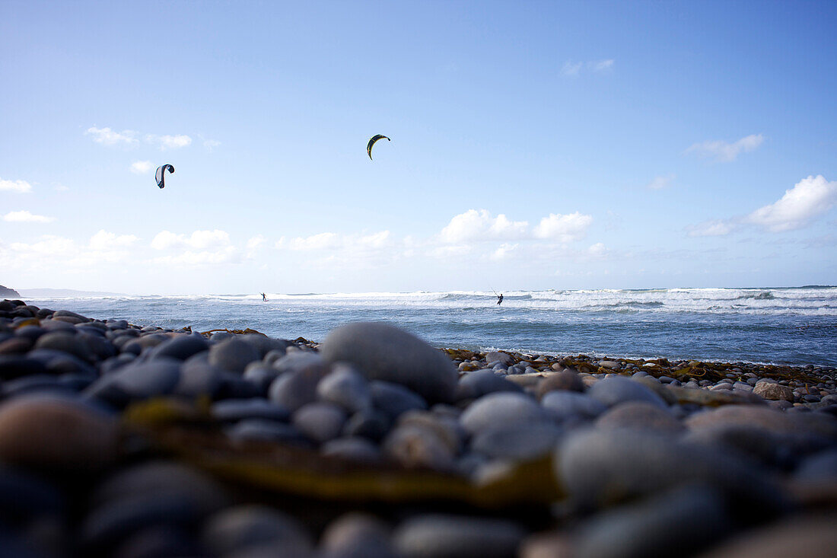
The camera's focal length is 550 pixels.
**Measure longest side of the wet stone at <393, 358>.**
~190 mm

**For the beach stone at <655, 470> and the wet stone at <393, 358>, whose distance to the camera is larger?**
The wet stone

